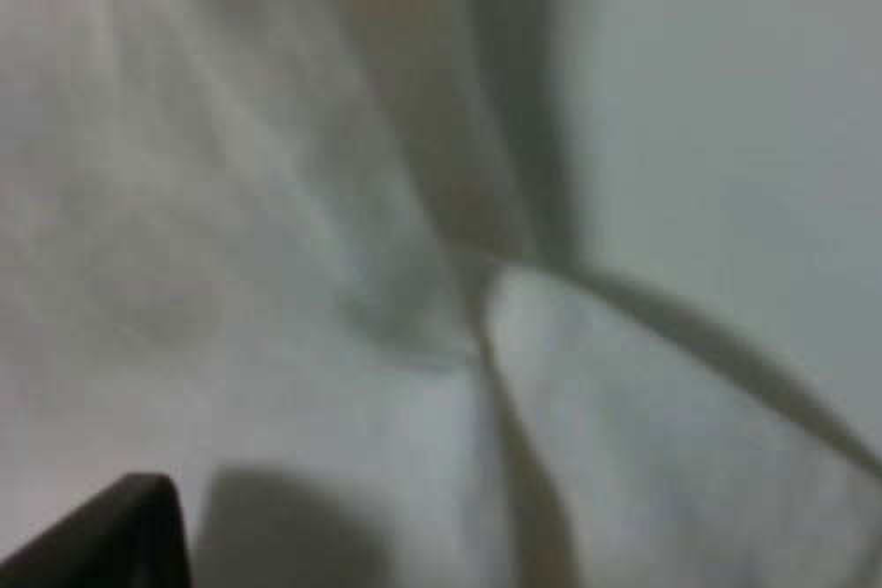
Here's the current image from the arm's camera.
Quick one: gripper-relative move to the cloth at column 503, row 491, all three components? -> left 11 millimetres, then up 7 millimetres, then forward 0 millimetres
